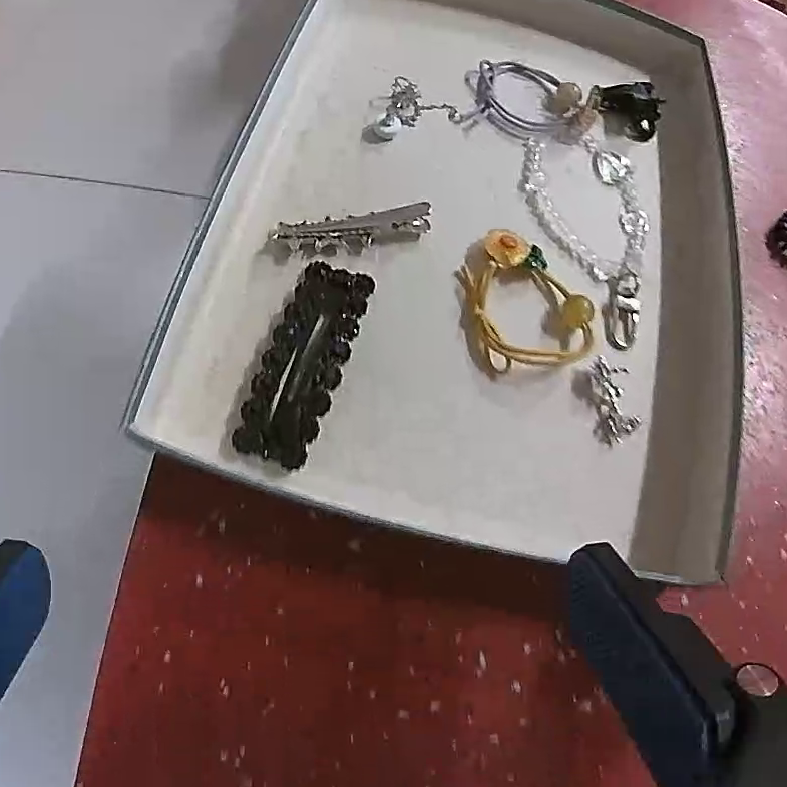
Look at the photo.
Which way must the camera pan, left or right, for the metal clasp to arrive at the middle of the frame?
Answer: Right.
Sweeping sideways from the photo's centre, which direction gets you to the edge without ever passing the metal clasp, left or right?
Answer: Left.
Treated as a south-up map, would the silver alligator clip at [351, 229] lie to the south of the black beaded snap clip at [306, 359]?
Answer: Yes.
